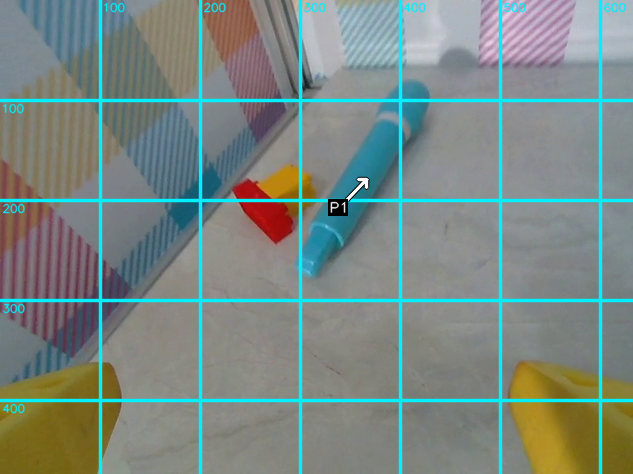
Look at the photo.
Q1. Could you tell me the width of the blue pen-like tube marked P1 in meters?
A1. Close to 0.033 metres.

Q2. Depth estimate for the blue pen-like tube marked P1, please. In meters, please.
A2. Close to 0.329 metres.

